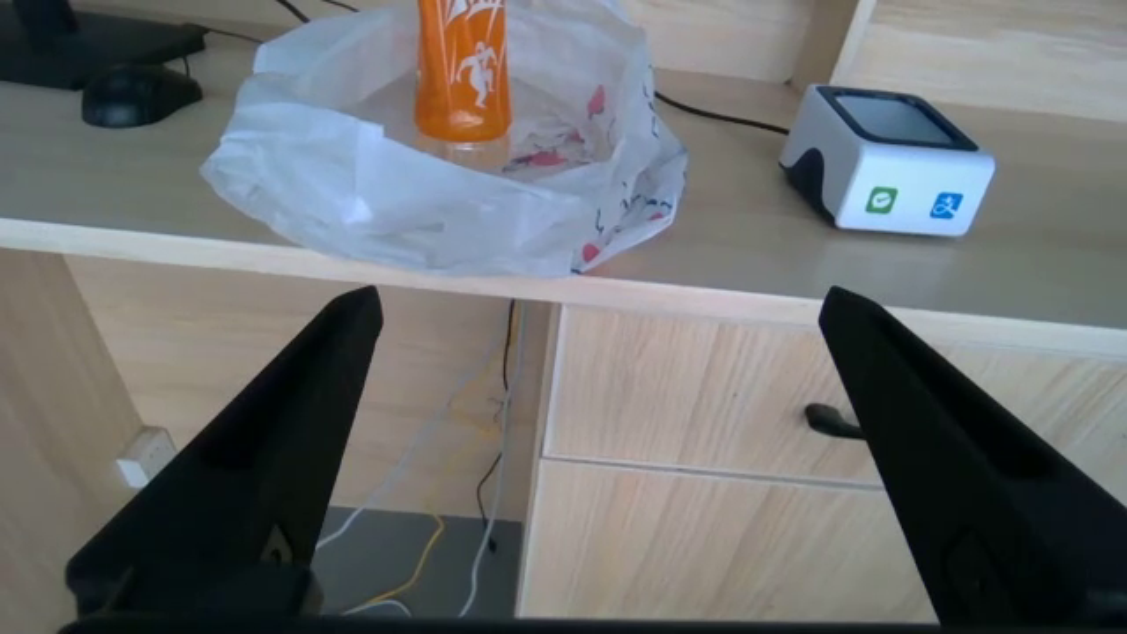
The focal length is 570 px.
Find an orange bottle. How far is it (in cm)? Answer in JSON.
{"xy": [464, 108], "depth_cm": 37.1}
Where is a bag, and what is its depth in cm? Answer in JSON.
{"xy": [319, 168], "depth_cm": 18.3}
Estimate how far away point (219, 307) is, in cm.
89.6
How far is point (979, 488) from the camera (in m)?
0.08
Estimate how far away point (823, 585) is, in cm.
48.6
